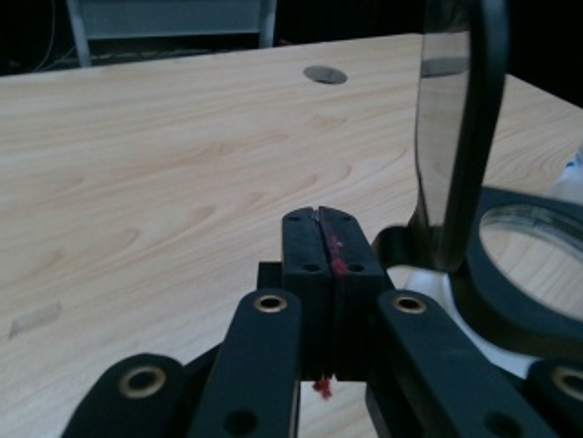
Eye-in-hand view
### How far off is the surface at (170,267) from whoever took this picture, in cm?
21.7 centimeters

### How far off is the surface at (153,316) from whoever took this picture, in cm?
19.4 centimeters

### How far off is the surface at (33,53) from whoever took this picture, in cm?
143.3 centimeters

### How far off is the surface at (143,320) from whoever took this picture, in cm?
19.2 centimeters

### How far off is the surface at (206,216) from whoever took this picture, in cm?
25.1 centimeters

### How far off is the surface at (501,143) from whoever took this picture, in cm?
38.1 centimeters

